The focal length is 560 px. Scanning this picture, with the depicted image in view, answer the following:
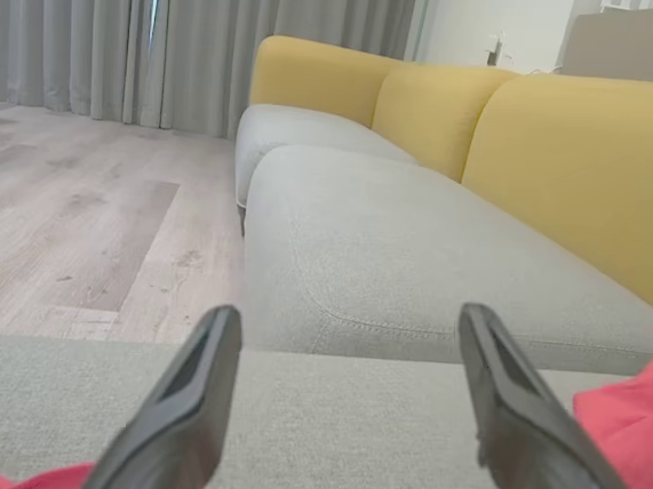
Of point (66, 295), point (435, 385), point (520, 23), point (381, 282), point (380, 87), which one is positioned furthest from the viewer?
point (380, 87)

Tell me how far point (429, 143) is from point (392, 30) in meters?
1.854

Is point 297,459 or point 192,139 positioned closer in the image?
point 297,459

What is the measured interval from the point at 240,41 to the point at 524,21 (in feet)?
6.069

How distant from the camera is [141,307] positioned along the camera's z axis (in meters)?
1.227

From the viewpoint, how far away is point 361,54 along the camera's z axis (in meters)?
2.750

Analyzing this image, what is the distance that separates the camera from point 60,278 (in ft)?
4.266

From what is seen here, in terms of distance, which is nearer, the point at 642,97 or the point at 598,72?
the point at 642,97

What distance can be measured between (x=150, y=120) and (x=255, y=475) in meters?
3.449

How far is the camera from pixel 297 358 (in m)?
0.412

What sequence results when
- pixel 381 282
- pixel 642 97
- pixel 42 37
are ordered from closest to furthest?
pixel 381 282, pixel 642 97, pixel 42 37

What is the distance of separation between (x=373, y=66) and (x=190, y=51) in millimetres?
1271

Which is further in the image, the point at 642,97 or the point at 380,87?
the point at 380,87

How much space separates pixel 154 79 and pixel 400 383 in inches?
131.81

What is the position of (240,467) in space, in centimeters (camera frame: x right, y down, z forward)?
(-4.3, 11.3, 27.7)

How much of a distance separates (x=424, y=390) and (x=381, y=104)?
2349mm

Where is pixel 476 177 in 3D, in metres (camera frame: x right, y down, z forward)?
(0.426, -0.189, 1.588)

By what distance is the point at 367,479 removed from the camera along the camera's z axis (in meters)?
0.283

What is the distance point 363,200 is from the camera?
3.206 ft

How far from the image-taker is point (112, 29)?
3.268 m

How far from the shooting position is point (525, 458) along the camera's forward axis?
75mm

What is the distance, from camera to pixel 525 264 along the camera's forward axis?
80.0cm

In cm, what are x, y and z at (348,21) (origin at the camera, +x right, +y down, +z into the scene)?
(13.5, -134.5, 344.3)
